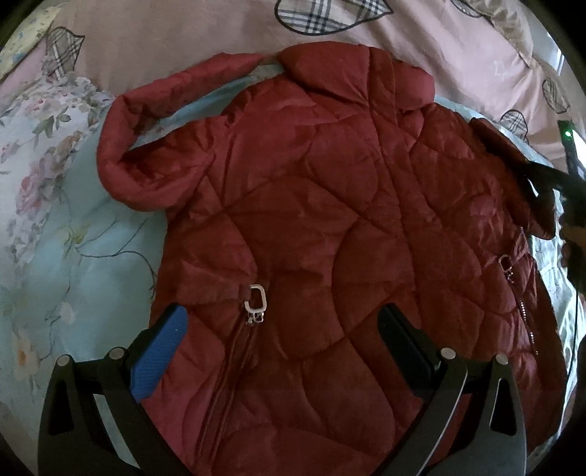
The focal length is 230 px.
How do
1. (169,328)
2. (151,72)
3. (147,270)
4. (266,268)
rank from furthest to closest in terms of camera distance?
(151,72) → (147,270) → (266,268) → (169,328)

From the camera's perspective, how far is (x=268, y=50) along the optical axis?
27.7 cm

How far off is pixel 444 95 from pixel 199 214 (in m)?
0.494

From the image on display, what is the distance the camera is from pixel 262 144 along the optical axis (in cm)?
18.8

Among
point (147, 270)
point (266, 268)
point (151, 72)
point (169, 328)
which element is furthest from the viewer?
point (151, 72)

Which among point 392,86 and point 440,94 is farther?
point 440,94

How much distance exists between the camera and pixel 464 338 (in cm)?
13.5

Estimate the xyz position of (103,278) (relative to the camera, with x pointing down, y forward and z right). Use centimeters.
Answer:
(4.7, 20.0, -21.7)

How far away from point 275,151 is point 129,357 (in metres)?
0.184

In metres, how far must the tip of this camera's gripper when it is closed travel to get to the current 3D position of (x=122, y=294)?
0.193

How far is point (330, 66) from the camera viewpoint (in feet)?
0.698

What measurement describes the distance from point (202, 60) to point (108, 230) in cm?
32.3

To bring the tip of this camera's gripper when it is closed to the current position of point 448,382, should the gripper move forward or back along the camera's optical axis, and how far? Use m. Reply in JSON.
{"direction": "back", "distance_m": 0.083}

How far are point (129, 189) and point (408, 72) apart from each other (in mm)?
366

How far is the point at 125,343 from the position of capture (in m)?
0.172

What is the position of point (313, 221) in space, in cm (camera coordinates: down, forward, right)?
(-1.3, 17.3, 2.2)

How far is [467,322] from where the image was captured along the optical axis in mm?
142

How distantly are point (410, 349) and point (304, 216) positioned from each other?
0.406ft

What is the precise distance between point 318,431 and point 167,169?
0.729 feet

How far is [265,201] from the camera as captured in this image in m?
0.177

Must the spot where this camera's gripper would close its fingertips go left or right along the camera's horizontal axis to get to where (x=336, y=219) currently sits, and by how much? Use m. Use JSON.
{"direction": "right", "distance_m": 0.041}

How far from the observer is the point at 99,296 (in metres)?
0.191

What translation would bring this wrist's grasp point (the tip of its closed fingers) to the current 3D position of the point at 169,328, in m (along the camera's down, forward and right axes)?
(0.006, -0.043, -0.053)

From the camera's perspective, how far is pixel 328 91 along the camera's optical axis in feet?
0.730

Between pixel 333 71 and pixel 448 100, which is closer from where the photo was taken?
pixel 333 71

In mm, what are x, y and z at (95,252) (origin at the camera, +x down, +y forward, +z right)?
(18, 213, -245)

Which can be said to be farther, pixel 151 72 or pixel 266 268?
pixel 151 72
